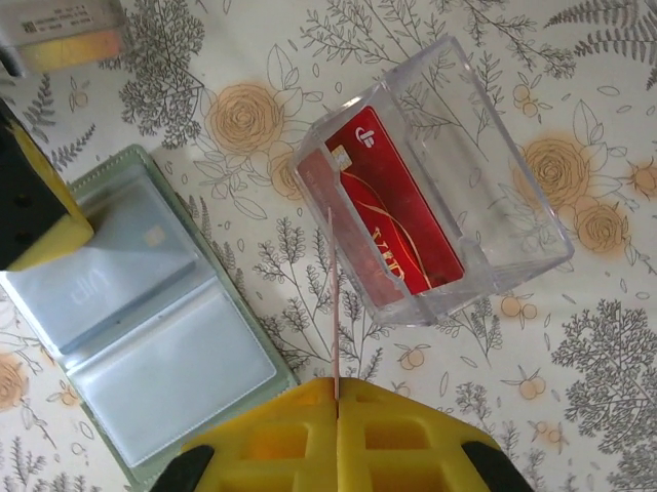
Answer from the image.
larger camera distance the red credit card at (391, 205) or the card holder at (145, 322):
card holder
